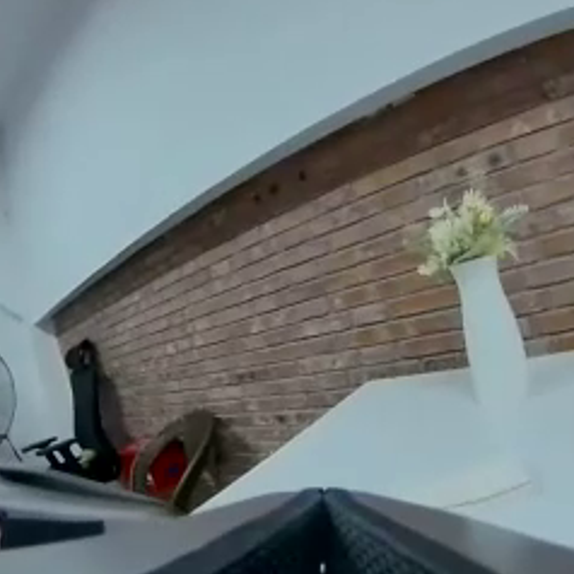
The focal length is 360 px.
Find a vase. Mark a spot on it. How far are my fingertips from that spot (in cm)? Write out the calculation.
Where the fingertips would meet: at (301, 481), depth ≈ 10.7 cm
Vase: at (493, 336), depth ≈ 53.8 cm
Forward = object depth - fingertip depth = 53.8 - 10.7 = 43.1 cm
Right of the fingertips ≈ 27.1 cm
Down from the fingertips ≈ -1.2 cm
Straight-line distance = √(forward² + right² + down²) = √(43.1² + 27.1² + (-1.2)²) = 50.9 cm
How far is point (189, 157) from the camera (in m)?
1.174
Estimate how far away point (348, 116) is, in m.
0.900
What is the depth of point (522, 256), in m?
0.813
